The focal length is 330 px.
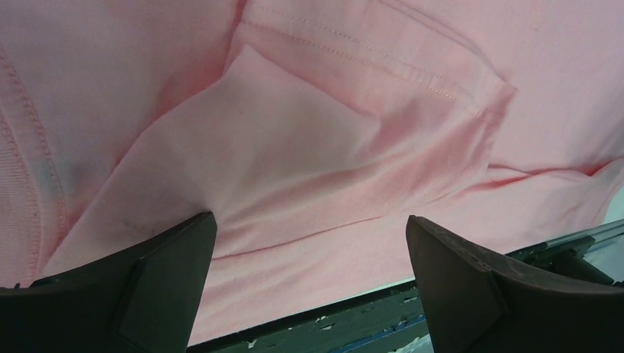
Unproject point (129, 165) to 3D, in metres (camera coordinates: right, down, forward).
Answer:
(-0.064, -0.004, 0.116)

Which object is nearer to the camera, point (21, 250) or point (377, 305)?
point (21, 250)

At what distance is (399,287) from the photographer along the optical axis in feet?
0.95

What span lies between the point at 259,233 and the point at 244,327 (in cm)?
8.2

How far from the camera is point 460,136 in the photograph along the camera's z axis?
0.19 meters

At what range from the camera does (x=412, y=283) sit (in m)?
0.30

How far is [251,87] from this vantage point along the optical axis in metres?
0.12

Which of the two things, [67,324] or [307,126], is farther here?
[307,126]

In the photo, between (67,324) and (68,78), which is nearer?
(67,324)

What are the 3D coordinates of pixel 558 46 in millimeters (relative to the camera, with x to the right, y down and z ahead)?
(152, -80, 202)

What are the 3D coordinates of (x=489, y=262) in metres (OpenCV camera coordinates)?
(0.047, 0.023, 0.087)

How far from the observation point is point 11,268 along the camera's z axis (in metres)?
0.12

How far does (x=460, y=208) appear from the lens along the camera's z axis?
0.25 meters

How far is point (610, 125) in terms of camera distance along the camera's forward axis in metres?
0.31

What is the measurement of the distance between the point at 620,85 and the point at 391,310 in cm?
27.5

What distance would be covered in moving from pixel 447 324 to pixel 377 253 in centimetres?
13.1

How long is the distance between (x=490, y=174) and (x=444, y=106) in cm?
10.2

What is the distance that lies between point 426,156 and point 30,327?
18.1 centimetres

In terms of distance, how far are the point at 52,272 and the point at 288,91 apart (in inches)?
4.44

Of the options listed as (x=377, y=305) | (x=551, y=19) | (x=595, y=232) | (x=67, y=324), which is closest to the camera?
(x=67, y=324)

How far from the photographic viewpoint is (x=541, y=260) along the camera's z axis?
444 millimetres

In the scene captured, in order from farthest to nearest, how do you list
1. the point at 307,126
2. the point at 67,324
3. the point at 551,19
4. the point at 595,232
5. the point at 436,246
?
the point at 595,232 > the point at 551,19 > the point at 307,126 > the point at 436,246 > the point at 67,324

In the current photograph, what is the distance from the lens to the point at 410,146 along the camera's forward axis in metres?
0.18
